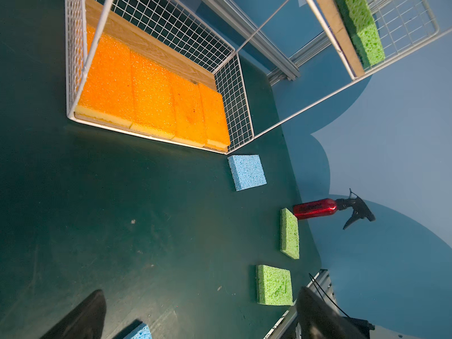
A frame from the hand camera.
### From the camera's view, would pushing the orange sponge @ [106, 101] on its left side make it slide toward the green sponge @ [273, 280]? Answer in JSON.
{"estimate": "yes"}

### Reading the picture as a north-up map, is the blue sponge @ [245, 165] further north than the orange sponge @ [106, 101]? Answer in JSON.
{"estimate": "no"}

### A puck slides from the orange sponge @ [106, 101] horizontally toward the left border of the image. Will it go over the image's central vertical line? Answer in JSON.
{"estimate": "no"}

